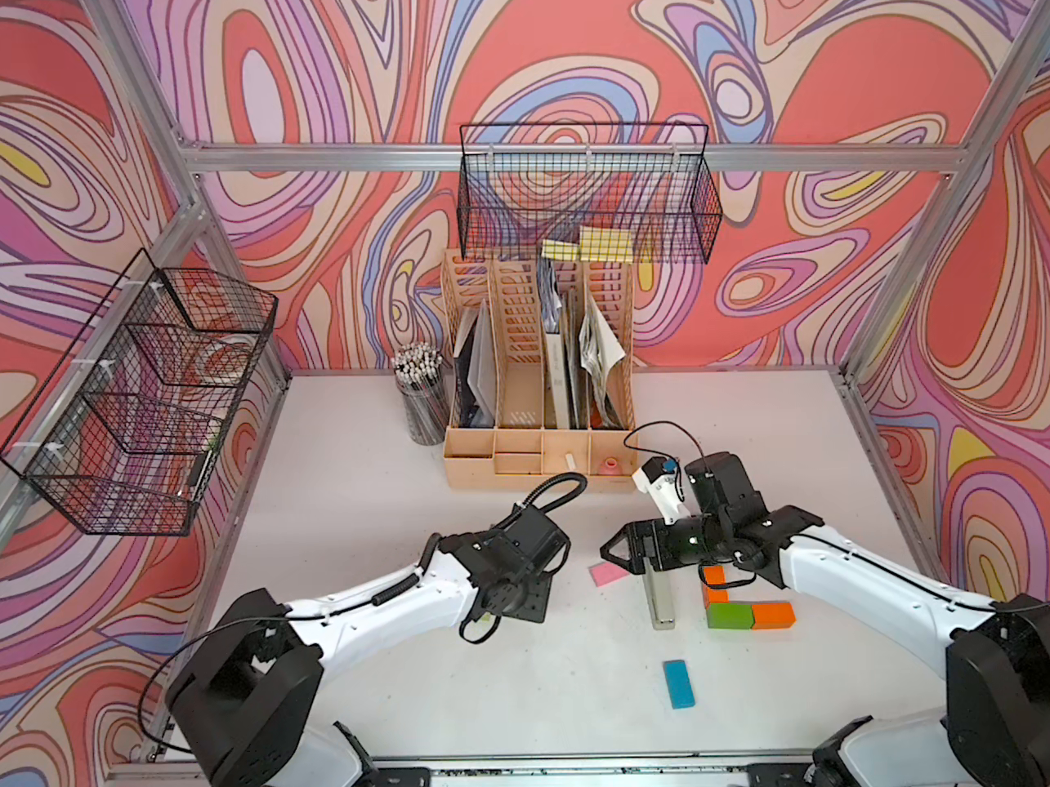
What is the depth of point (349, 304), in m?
1.14
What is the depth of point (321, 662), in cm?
43.7
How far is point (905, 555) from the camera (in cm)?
97.8
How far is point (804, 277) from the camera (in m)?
1.12
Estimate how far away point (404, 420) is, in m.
1.08
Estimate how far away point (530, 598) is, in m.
0.77
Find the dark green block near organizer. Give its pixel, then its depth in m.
(728, 615), 0.913 m
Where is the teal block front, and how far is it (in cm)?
(680, 689), 83.2 cm
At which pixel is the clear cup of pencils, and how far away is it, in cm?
(422, 375), 97.7 cm
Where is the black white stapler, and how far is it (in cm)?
(660, 589), 89.8 cm
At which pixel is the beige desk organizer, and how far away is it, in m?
(545, 349), 0.880 m
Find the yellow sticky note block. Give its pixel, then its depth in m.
(594, 246), 0.844 m
